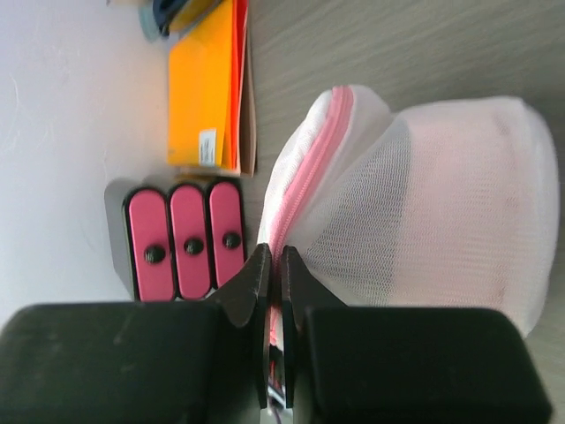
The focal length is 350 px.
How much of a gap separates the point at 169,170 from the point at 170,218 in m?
0.28

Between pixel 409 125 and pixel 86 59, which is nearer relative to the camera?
pixel 409 125

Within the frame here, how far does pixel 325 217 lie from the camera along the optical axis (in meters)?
0.15

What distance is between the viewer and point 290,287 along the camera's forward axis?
0.09 m

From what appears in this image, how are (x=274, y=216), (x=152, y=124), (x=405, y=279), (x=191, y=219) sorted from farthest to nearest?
(x=152, y=124), (x=191, y=219), (x=405, y=279), (x=274, y=216)

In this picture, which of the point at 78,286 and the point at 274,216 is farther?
the point at 78,286

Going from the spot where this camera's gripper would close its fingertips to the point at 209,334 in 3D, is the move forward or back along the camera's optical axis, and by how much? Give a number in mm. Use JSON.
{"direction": "back", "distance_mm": 108}

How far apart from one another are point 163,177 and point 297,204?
0.66 metres

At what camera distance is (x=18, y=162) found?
0.61 metres

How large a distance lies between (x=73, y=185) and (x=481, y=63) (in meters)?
0.69

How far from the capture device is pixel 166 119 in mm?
749

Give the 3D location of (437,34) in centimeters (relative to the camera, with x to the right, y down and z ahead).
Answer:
(11.9, -13.7, 26.4)

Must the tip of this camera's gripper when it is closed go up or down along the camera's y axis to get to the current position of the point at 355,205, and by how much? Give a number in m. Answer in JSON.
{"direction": "up", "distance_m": 0.021}

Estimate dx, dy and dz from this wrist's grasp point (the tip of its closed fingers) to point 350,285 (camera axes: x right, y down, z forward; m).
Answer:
(0.033, 0.016, 0.008)

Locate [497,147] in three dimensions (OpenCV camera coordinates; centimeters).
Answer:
(11.3, -3.4, 18.1)

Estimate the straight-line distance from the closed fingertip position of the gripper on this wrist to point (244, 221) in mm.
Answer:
431

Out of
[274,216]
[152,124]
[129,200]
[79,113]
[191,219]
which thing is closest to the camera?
[274,216]

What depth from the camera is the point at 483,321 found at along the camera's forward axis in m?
0.03

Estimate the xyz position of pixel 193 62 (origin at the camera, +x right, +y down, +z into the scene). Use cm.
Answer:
(-15.8, -26.1, 60.2)

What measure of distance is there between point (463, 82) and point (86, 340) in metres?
0.29

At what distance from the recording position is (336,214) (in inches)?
6.18

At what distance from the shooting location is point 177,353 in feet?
0.12

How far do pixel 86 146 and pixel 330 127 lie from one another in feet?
2.17

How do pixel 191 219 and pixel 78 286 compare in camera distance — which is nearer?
pixel 191 219

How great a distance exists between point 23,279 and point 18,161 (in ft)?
0.70

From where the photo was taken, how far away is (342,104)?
6.18 inches

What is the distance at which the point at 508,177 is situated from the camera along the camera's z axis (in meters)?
0.18
